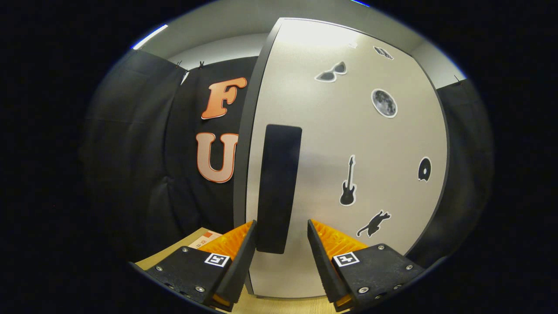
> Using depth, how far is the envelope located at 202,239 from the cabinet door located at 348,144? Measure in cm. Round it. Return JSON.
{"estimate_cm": 60}
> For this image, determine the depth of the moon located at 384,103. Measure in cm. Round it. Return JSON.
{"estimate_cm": 13}
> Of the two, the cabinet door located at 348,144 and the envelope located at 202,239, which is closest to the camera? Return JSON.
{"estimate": "cabinet door"}
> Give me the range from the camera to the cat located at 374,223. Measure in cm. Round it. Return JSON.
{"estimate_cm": 14}
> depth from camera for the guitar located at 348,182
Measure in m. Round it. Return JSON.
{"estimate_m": 0.14}
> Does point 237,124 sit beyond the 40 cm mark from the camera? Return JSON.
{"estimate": true}
